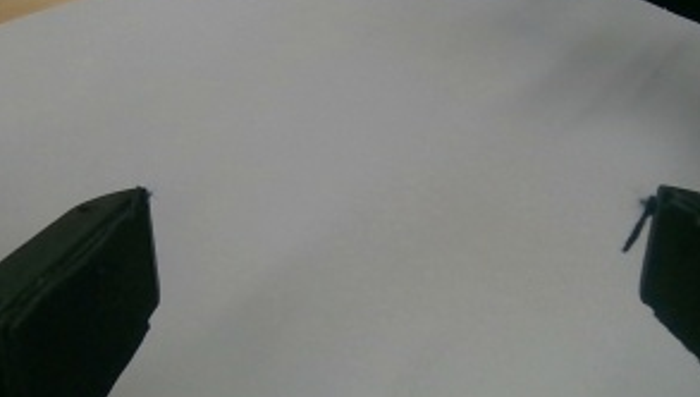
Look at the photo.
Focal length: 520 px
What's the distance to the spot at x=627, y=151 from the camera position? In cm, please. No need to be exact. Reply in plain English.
Maybe 36cm.
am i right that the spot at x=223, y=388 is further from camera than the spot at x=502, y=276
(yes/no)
no
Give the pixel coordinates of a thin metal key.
I don't see the thin metal key anywhere in the frame.
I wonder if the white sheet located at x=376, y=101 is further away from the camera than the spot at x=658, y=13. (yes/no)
no
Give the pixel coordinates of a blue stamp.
I'd need a view that shows the blue stamp, and this one doesn't.
